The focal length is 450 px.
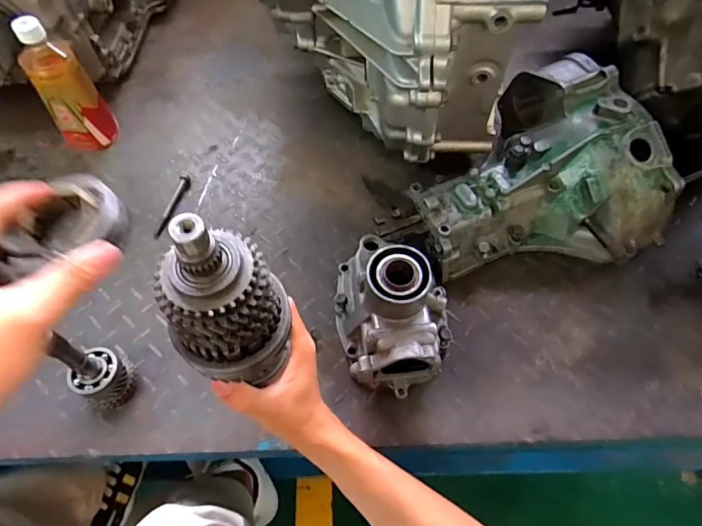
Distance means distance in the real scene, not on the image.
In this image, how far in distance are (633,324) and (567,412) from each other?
0.15 metres

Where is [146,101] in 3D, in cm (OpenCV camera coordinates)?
(-34.4, -27.4, 77.4)

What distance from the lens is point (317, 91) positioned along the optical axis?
2.597 feet

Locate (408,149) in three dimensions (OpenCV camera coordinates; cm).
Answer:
(7.8, -15.4, 61.3)

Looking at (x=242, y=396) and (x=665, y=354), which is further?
(x=665, y=354)

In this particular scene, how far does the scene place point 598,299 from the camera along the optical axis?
58.1cm

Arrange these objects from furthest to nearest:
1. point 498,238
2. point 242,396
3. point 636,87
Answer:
point 636,87, point 498,238, point 242,396

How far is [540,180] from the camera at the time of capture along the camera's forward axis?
56.3 cm

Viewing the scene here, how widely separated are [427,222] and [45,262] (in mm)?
398

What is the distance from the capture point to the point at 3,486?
575 mm

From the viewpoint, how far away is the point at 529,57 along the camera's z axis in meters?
0.86

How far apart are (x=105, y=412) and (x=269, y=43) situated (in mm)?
693

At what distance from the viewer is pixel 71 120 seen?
0.66 meters

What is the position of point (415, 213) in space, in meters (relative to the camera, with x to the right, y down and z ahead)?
(0.082, -0.063, 0.572)

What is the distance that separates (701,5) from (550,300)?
440 mm

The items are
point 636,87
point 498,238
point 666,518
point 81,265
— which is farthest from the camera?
point 666,518

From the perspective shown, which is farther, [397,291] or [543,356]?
[543,356]

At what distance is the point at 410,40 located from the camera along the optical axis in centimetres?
45.0

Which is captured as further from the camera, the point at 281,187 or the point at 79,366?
the point at 281,187

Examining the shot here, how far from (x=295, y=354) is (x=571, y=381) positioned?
0.34m

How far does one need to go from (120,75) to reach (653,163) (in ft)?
2.68

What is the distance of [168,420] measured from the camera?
51.4 cm

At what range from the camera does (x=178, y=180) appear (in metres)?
0.68
